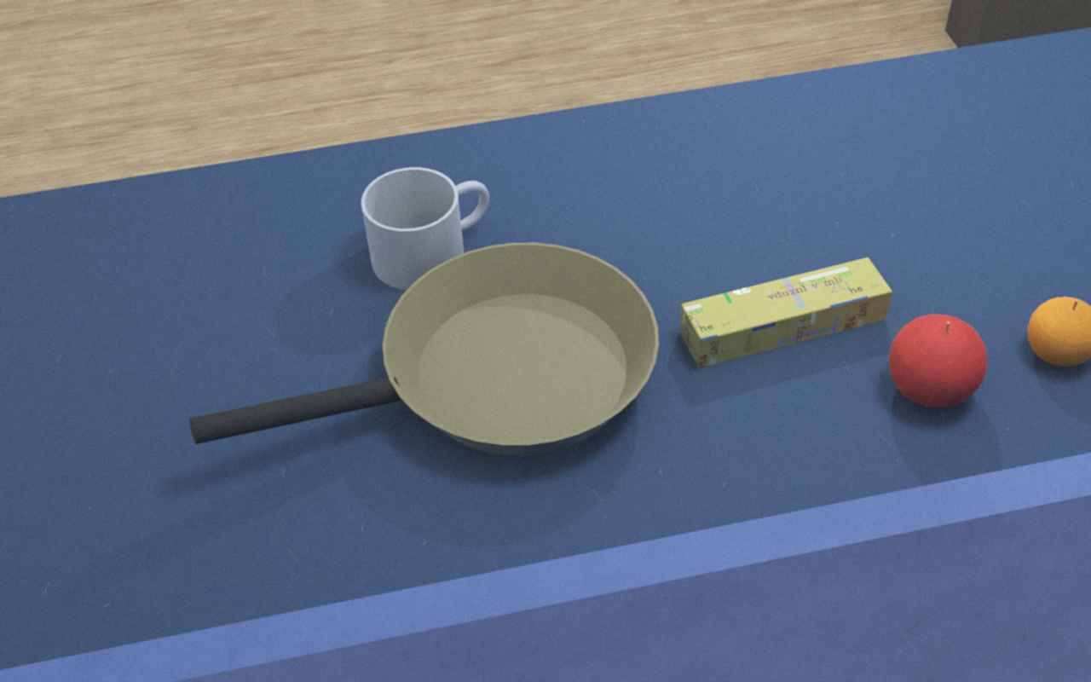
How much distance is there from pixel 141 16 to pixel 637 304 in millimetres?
2010

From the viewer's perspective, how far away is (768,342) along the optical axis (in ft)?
3.80

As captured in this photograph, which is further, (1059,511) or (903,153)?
(903,153)

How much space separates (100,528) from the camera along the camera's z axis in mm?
1057

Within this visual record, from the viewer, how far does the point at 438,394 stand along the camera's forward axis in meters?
1.14

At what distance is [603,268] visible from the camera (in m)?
1.19

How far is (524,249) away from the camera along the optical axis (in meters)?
1.21

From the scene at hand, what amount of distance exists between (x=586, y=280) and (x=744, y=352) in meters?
0.16

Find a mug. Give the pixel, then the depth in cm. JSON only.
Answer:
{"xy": [414, 209], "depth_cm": 127.4}

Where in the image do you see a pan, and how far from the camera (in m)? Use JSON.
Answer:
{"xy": [496, 354], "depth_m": 1.169}

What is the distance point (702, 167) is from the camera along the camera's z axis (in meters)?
1.34

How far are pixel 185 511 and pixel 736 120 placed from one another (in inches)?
27.93

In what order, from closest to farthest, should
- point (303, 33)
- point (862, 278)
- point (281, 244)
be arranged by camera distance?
point (862, 278) < point (281, 244) < point (303, 33)

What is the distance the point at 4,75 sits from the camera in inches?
104.87

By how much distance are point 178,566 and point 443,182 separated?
434mm

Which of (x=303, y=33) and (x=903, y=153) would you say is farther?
(x=303, y=33)

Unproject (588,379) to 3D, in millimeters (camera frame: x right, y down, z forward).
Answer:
(38, 34, 1145)

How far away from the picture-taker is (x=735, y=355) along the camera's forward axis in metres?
1.16

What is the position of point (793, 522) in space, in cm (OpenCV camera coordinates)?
(10.1, 7.4, 52.7)
